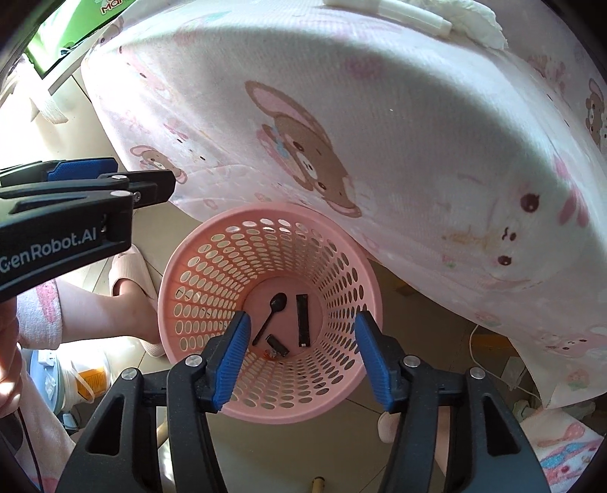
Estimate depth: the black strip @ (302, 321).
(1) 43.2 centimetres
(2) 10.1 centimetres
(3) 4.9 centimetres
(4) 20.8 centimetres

(1)

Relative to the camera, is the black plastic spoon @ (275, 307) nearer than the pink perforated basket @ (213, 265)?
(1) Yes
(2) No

(2)

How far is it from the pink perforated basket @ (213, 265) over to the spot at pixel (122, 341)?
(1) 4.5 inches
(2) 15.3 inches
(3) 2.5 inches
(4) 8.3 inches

(2)

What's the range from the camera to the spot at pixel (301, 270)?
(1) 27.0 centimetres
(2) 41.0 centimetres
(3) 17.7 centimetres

(2)

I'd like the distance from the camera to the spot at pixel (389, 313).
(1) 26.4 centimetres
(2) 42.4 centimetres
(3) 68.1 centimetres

(2)

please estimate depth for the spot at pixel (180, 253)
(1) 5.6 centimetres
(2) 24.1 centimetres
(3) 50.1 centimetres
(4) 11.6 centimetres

(2)

